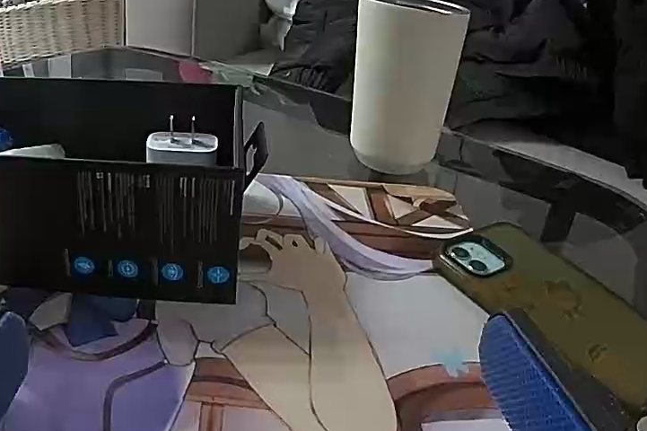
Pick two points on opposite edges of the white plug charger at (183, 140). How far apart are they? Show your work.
Real span ~ 4.4 cm
Edges: (147, 138), (218, 143)
Span in the image = sqrt((218 - 147)**2 + (143 - 138)**2) = 71 px
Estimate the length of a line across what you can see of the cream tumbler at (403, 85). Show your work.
Real span ~ 7.7 cm
Edges: (353, 82), (452, 88)
Span in the image = sqrt((452 - 353)**2 + (88 - 82)**2) = 99 px
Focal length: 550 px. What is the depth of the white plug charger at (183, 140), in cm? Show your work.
Distance from the camera = focal length * real span / span in the image = 550 * 4.4 / 71 = 34.1 cm
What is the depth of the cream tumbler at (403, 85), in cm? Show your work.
Distance from the camera = focal length * real span / span in the image = 550 * 7.7 / 99 = 42.8 cm
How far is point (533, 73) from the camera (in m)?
0.727
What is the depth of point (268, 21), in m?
1.111
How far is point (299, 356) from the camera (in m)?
0.238
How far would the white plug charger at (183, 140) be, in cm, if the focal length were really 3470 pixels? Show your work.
Distance from the camera = focal length * real span / span in the image = 3470 * 4.4 / 71 = 215.0 cm
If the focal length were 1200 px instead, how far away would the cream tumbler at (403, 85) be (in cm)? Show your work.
Distance from the camera = focal length * real span / span in the image = 1200 * 7.7 / 99 = 93.3 cm
